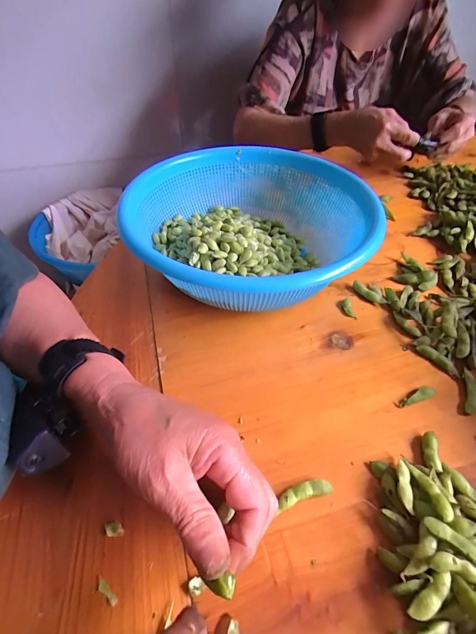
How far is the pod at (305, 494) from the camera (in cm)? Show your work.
Opposite edges: (278, 503), (330, 484)
Physical span ≈ 4.2 cm
Span in the image = √((330 - 278)² + (503 - 484)²) = 55 px
Focal length ≈ 330 px
Distance from the camera = focal length · physical span / span in the image = 330 · 4.2 / 55 = 25.2 cm
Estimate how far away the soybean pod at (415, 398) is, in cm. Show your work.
Opposite edges: (395, 404), (435, 390)
Physical span ≈ 3.9 cm
Span in the image = √((435 - 395)² + (404 - 390)²) = 42 px
Distance from the camera = focal length · physical span / span in the image = 330 · 3.9 / 42 = 30.6 cm
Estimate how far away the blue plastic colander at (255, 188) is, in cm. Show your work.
Opposite edges: (117, 227), (386, 227)
Physical span ≈ 32.1 cm
Span in the image = 386 - 117 = 269 px
Distance from the camera = focal length · physical span / span in the image = 330 · 32.1 / 269 = 39.4 cm
